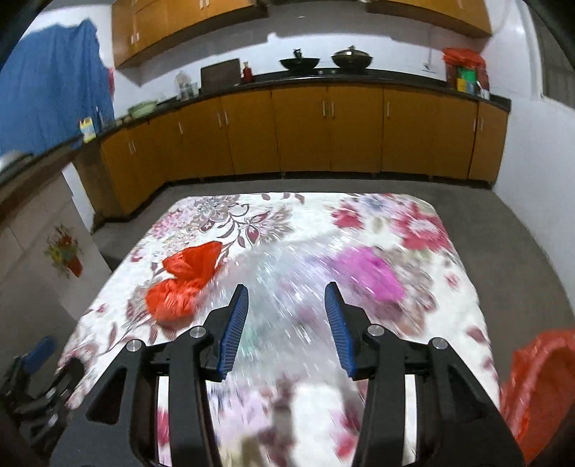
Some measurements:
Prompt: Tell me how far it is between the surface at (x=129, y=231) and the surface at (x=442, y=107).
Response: Just about 8.2 feet.

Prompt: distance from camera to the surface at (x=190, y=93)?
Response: Maybe 5.5 feet.

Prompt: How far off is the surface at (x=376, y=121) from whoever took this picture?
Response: It's about 4.2 feet away.

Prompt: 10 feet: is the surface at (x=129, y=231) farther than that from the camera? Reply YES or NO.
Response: NO

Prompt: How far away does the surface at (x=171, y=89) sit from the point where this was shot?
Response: 5.9 feet or so.

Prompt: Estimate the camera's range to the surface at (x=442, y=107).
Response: Close to 3.6 feet.

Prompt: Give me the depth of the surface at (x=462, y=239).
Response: It's roughly 3.1 feet from the lens.

